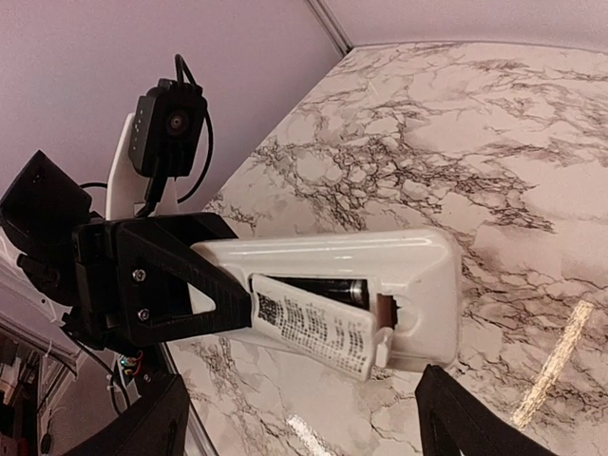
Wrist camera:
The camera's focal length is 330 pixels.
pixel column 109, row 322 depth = 16.1 cm.
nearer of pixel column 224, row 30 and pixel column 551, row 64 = Pixel column 551, row 64.
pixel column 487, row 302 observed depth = 24.0 cm.
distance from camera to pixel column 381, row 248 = 9.9 cm.
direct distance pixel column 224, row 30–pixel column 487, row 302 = 67.4 cm.
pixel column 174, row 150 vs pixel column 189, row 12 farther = Pixel column 189, row 12.
